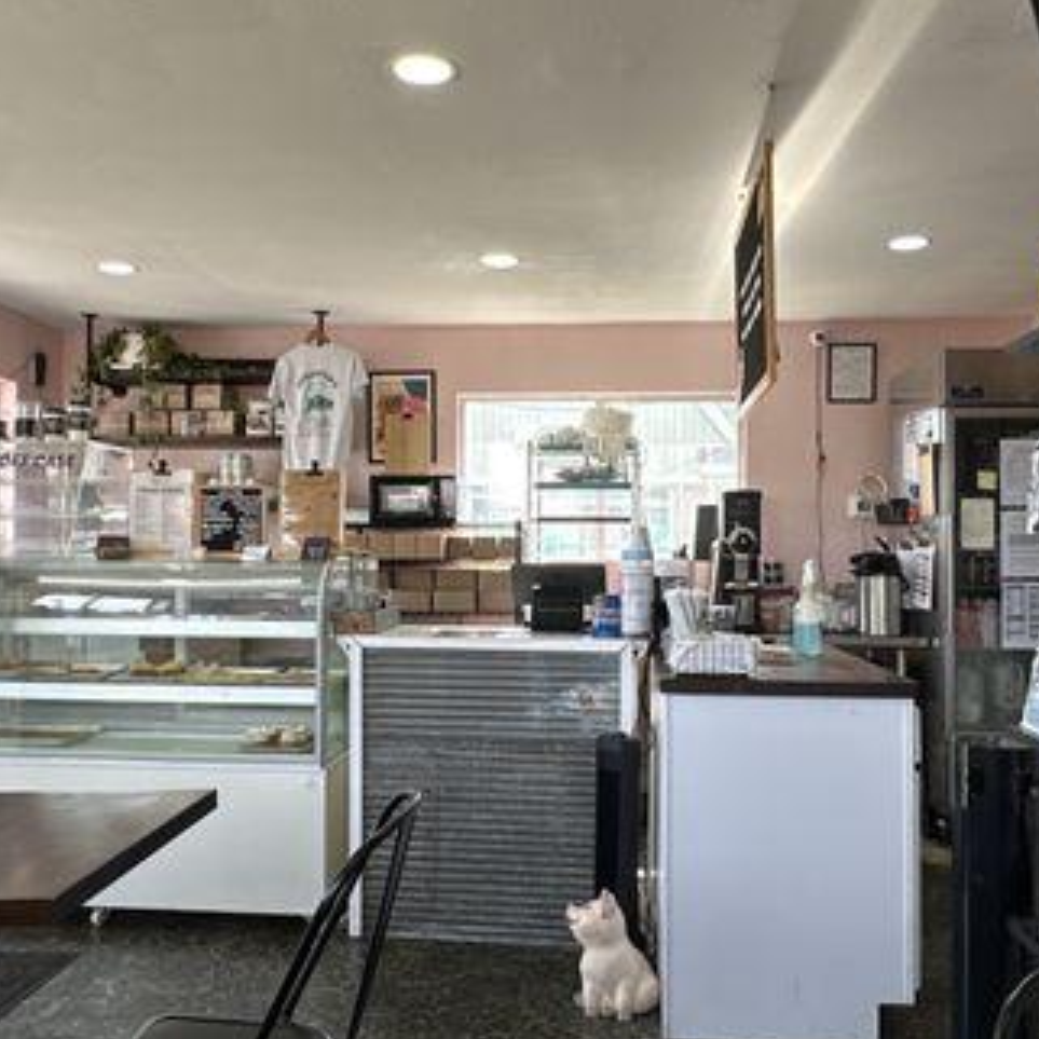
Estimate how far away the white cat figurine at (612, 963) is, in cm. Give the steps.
Endpoints: (581, 902), (629, 1020)
Physical span ~ 34.2 cm
Span in pixels = sqrt((629 - 581)**2 + (1020 - 902)**2) = 127 px
Focal length ~ 1050 px
Depth = focal length * physical span / span in pixels = 1050 * 34.2 / 127 = 282.8 cm
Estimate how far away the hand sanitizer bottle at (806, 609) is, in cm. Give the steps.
Endpoints: (810, 559), (807, 658)
Physical span ~ 30.5 cm
Span in pixels = sqrt((810 - 807)**2 + (658 - 559)**2) = 99 px
Depth = focal length * physical span / span in pixels = 1050 * 30.5 / 99 = 323.5 cm
